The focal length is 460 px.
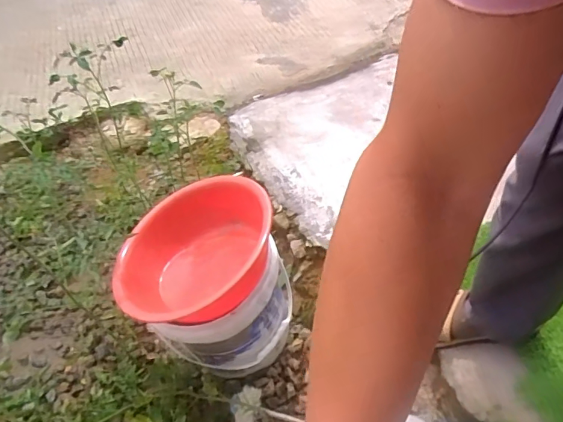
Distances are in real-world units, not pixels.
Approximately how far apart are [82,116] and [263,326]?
1170 mm

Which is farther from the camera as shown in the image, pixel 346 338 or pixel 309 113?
pixel 309 113

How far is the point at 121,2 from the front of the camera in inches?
92.57

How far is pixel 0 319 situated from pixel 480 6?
4.469 ft

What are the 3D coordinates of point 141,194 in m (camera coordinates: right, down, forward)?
(-0.441, -0.052, 1.453)

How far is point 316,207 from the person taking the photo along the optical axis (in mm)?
1238

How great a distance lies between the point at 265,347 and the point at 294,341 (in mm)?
149

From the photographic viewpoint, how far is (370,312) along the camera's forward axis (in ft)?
0.85

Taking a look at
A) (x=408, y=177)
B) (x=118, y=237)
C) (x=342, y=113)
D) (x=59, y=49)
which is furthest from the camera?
(x=59, y=49)

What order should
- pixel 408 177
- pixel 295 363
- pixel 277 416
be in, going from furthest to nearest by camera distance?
pixel 295 363
pixel 277 416
pixel 408 177

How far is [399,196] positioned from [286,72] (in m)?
1.68

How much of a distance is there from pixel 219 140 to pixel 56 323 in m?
0.75

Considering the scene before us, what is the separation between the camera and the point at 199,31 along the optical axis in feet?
6.73

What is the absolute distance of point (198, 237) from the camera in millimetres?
967

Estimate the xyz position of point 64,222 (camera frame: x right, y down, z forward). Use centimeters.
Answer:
(-66.6, 3.6, 141.8)

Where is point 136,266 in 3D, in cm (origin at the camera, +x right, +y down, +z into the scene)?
(-28.6, 10.8, 90.7)

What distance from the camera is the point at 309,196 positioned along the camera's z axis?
4.163 ft

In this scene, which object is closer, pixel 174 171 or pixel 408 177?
pixel 408 177

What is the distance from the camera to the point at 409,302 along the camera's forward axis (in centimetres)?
26.0

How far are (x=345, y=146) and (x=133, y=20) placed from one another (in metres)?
1.41

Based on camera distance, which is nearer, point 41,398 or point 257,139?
point 41,398

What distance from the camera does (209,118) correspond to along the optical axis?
162.9 centimetres

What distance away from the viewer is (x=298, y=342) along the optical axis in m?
1.11
